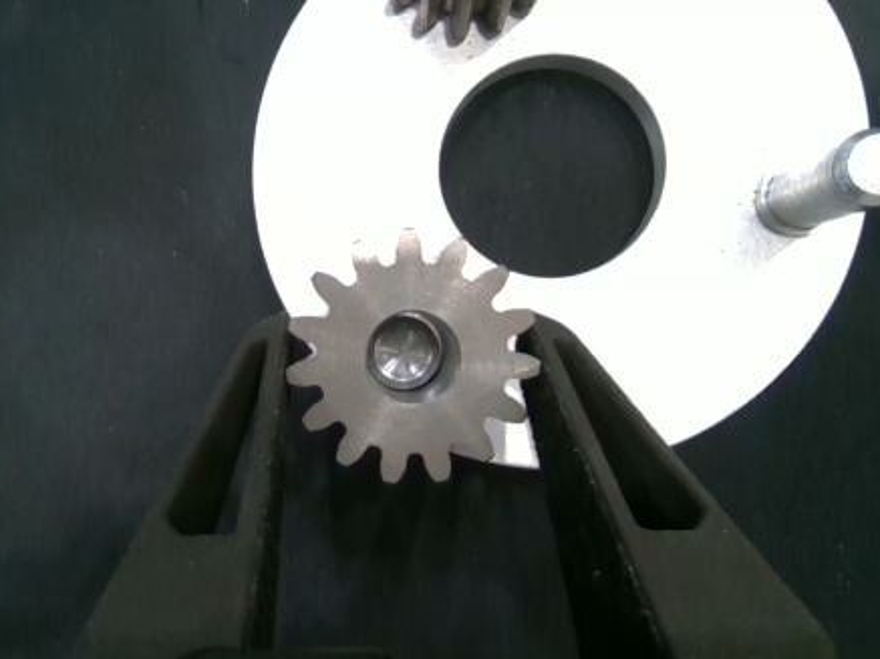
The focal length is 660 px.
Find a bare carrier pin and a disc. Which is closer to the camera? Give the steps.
Bare carrier pin: at (840, 180), depth ≈ 12.0 cm
Disc: at (335, 121), depth ≈ 15.2 cm
Compare the depths: 12.0 < 15.2
Closer to the camera: bare carrier pin
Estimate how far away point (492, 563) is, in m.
0.155
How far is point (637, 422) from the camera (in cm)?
9.0
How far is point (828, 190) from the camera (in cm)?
12.5
